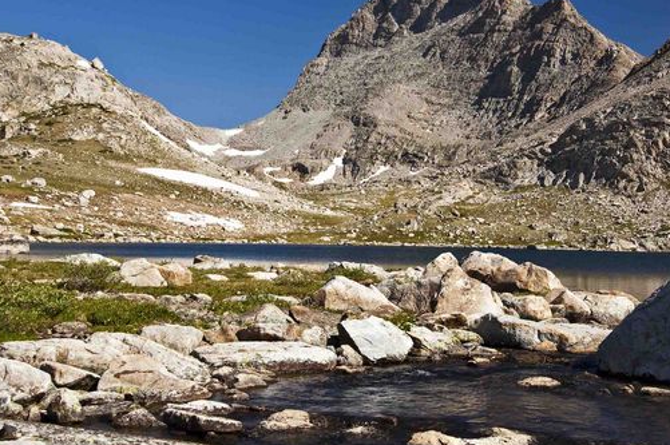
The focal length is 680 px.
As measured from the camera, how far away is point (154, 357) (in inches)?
986

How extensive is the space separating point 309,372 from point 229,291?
17936mm

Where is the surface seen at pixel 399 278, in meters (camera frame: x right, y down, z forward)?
(4.50, 3.94, 47.89)

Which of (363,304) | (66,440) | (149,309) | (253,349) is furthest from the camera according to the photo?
(363,304)

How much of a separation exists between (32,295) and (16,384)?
14107 mm

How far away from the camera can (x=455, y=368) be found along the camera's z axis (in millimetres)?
29485

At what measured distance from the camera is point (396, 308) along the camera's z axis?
40794mm

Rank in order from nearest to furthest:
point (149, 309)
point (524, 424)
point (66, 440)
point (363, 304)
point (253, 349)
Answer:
point (66, 440) < point (524, 424) < point (253, 349) < point (149, 309) < point (363, 304)

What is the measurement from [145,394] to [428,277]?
25199 mm

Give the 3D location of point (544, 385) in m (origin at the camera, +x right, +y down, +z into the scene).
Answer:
(7.92, 6.16, 25.69)

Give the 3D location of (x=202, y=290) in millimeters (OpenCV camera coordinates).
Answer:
(-8658, 4465, 45384)

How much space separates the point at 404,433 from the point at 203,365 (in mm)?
9490

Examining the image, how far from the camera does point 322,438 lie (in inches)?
746

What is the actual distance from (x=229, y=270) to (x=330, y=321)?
27.2 m

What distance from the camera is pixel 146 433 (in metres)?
18.9

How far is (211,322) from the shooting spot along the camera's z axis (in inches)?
1336

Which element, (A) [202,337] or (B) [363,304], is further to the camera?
(B) [363,304]

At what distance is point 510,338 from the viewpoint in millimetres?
34313

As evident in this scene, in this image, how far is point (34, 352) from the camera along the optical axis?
23617 millimetres

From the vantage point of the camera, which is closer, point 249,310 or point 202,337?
point 202,337

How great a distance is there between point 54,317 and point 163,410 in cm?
1373

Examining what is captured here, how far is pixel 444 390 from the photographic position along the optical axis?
2507 centimetres

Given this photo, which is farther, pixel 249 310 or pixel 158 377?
pixel 249 310
